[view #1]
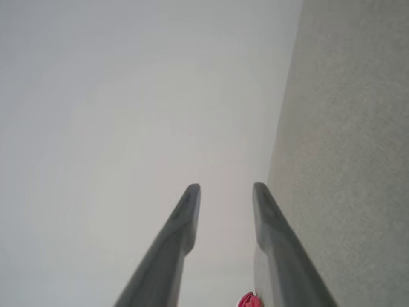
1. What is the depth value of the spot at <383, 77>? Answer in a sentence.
The distance between the lens and the spot at <383, 77> is 143 mm.
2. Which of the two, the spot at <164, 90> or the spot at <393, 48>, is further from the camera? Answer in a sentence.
Between the spot at <164, 90> and the spot at <393, 48>, the greater distance from the camera belongs to the spot at <164, 90>.
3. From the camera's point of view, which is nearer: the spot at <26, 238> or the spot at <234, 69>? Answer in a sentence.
Between the spot at <26, 238> and the spot at <234, 69>, the one that comes first in depth is the spot at <234, 69>.
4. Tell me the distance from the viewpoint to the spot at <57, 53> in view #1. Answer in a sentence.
The distance from the camera to the spot at <57, 53> in view #1 is 486 mm.
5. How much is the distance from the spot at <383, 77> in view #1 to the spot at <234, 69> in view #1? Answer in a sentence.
A string stretched from the spot at <383, 77> in view #1 to the spot at <234, 69> in view #1 would measure 391 mm.
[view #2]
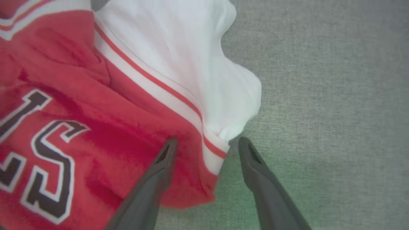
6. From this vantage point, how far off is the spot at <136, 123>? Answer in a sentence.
Measured from the camera, the spot at <136, 123> is 97 mm away.
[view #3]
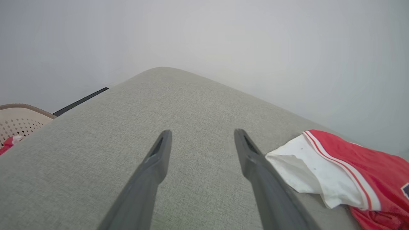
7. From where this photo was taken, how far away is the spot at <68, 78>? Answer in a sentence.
From the look of it, the spot at <68, 78> is 701 mm from the camera.
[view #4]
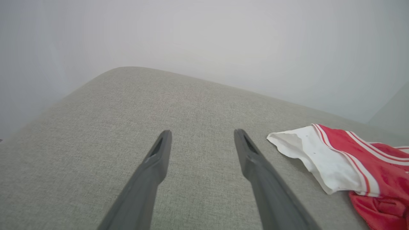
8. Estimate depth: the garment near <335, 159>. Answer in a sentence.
The camera sees the garment near <335, 159> at a depth of 239 mm.
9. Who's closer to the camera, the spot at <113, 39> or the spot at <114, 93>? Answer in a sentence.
Weighing the spot at <113, 39> against the spot at <114, 93> for camera distance, the nearer is the spot at <114, 93>.
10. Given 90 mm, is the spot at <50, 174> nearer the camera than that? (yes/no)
no
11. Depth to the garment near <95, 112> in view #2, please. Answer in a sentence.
The range from the camera to the garment near <95, 112> in view #2 is 96 mm.
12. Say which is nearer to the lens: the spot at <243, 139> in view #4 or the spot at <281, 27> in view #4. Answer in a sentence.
The nearer to the camera, of the spot at <243, 139> in view #4 and the spot at <281, 27> in view #4, is the spot at <243, 139> in view #4.
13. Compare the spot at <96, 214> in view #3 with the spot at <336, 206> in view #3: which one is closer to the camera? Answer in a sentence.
Between the spot at <96, 214> in view #3 and the spot at <336, 206> in view #3, the one more in the foreground is the spot at <96, 214> in view #3.
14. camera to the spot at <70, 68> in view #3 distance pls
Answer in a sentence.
Measured from the camera, the spot at <70, 68> in view #3 is 686 mm away.
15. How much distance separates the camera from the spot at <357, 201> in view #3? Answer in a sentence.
Measured from the camera, the spot at <357, 201> in view #3 is 205 mm away.
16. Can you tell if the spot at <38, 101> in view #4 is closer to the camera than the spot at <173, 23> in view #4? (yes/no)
no
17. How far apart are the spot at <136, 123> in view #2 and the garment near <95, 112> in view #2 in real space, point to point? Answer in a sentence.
In the real scene, the spot at <136, 123> in view #2 and the garment near <95, 112> in view #2 are separated by 26 mm, point to point.
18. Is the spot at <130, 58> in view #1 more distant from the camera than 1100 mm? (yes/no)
no
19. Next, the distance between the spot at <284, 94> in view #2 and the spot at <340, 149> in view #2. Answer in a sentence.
A straight line from the spot at <284, 94> in view #2 to the spot at <340, 149> in view #2 would be 53 mm long.
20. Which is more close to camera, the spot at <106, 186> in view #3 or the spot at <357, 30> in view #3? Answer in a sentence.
The spot at <106, 186> in view #3 and the spot at <357, 30> in view #3 differ in depth, and the closer of them is the spot at <106, 186> in view #3.
